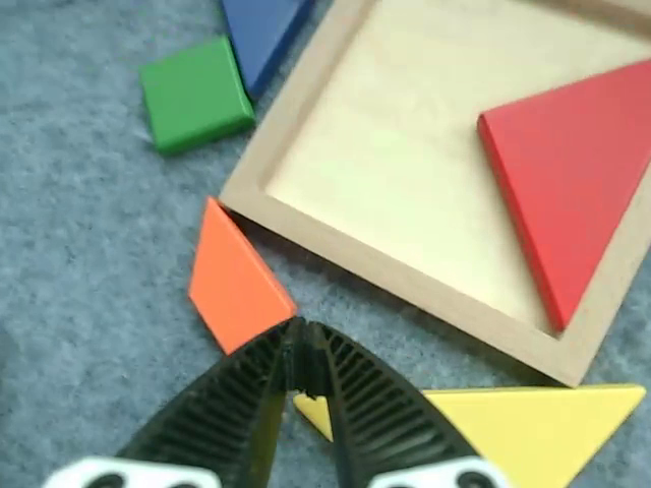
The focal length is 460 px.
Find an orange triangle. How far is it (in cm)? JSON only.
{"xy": [237, 280], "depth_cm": 14.4}
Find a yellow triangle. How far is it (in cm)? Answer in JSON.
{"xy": [528, 427], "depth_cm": 12.2}
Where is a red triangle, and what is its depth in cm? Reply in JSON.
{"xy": [570, 173], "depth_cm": 13.1}
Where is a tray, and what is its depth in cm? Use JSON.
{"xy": [407, 276], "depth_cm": 13.5}
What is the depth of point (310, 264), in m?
0.150
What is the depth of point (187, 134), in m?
0.156
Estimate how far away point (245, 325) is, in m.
0.141
